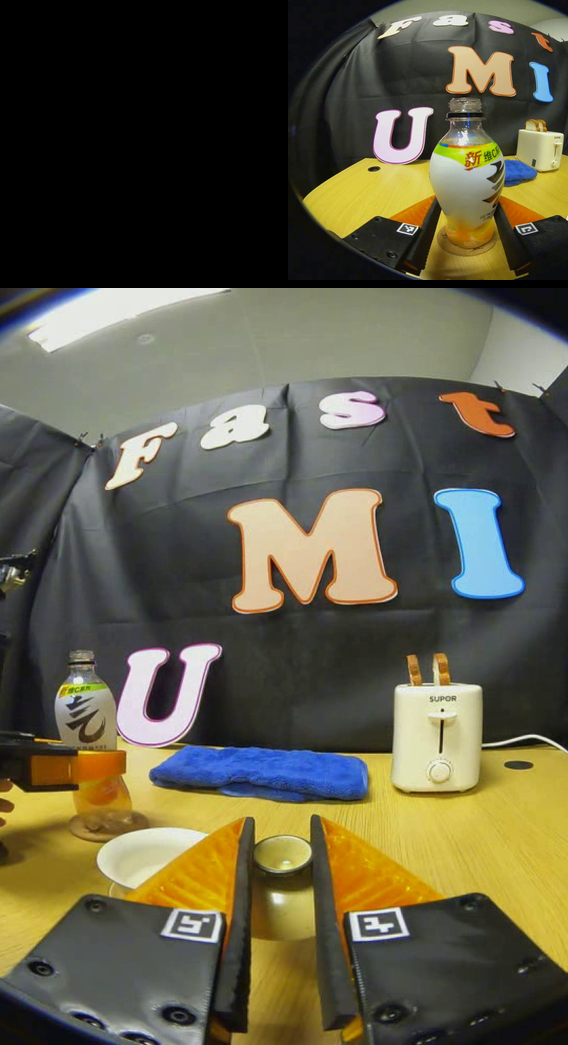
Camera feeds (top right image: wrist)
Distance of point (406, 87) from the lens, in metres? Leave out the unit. 0.544
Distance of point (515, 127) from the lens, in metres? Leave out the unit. 0.530
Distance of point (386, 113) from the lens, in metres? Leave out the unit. 0.571
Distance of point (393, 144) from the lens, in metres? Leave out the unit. 0.594
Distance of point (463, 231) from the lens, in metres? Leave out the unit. 0.102
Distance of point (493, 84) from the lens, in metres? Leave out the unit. 0.503
